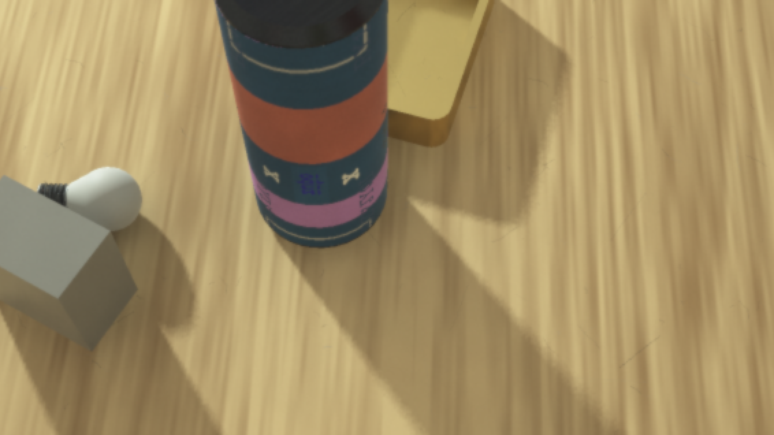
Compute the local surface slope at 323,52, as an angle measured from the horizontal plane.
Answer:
~90 deg
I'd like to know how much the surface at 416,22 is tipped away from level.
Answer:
~0 deg
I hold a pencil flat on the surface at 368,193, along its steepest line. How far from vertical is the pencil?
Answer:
~0 deg
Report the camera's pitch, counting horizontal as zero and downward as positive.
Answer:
~61 deg
